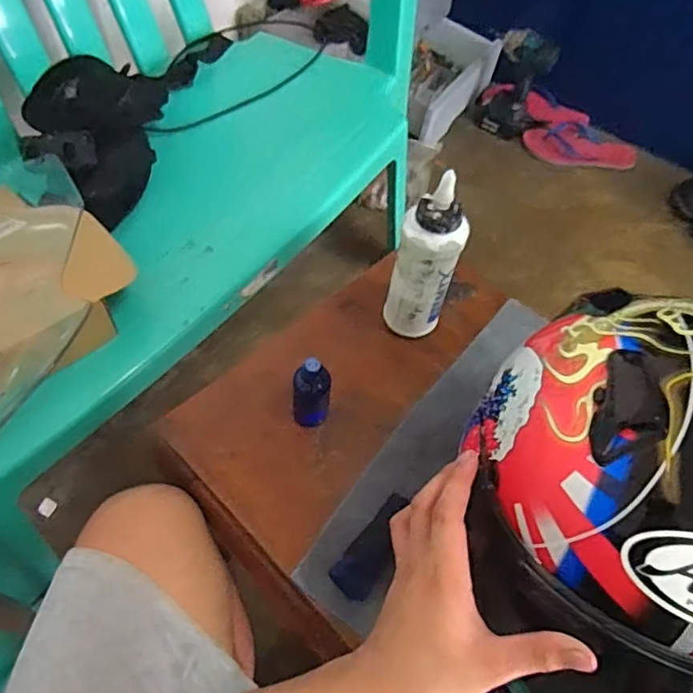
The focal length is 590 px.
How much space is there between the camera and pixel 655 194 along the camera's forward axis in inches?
58.43

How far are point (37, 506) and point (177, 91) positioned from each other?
744mm

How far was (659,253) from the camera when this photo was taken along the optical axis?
141.0 centimetres

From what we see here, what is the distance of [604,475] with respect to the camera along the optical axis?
0.337 metres

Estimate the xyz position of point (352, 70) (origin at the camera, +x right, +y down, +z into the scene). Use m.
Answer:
(0.006, -0.463, 1.049)

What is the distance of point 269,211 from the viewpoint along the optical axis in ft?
2.876

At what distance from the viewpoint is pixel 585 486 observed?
341 mm

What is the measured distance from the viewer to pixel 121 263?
0.702 meters

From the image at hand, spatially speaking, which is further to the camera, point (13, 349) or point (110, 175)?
point (110, 175)

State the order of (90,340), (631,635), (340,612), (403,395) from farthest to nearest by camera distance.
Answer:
(90,340) > (403,395) > (340,612) > (631,635)

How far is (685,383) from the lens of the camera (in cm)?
34.5

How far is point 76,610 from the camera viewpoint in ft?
1.517

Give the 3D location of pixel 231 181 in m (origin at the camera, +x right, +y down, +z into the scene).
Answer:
(-0.181, -0.250, 0.928)

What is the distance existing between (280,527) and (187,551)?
0.088 metres

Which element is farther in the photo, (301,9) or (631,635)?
(301,9)

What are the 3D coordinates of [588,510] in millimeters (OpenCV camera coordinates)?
(136, 95, 336)

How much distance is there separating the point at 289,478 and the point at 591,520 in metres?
0.305

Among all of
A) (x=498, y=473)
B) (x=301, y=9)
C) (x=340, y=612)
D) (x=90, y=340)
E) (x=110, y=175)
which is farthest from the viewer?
(x=301, y=9)

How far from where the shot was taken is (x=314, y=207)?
87.5cm

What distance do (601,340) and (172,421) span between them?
15.63 inches

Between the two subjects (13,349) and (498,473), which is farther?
(13,349)

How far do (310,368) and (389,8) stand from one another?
0.696 meters

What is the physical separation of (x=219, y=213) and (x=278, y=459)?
44.1cm
